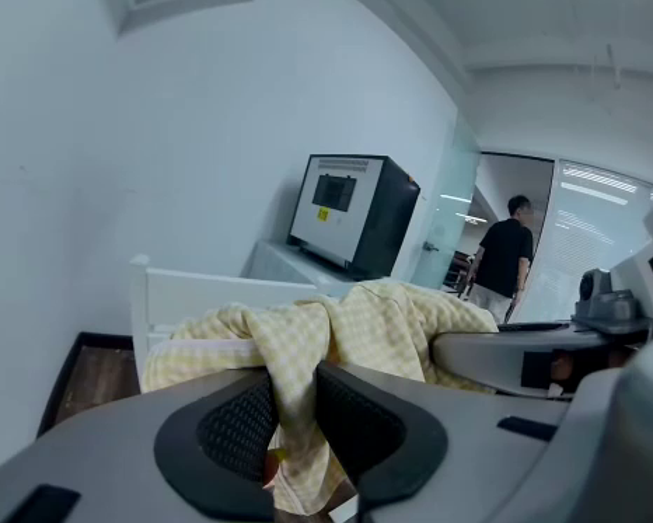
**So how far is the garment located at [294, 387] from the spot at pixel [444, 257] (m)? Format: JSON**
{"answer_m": 2.688}

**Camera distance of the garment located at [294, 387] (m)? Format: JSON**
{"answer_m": 0.089}

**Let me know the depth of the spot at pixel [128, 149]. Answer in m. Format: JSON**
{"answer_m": 0.605}

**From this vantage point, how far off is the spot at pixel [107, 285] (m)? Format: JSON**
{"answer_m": 0.710}

